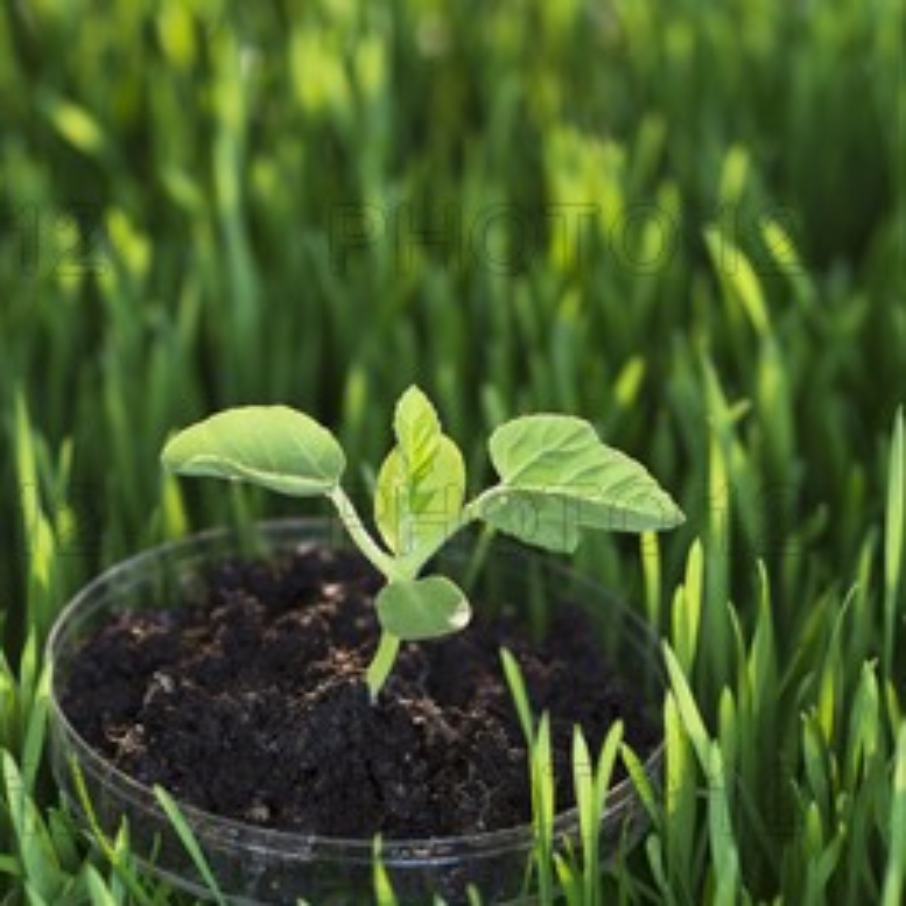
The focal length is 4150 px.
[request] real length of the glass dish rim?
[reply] Approximately 3.6 inches
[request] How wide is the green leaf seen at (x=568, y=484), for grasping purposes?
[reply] Approximately 0.8 inches
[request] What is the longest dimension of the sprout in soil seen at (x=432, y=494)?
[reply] Approximately 3.0 inches
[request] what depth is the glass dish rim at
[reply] Approximately 23.5 inches
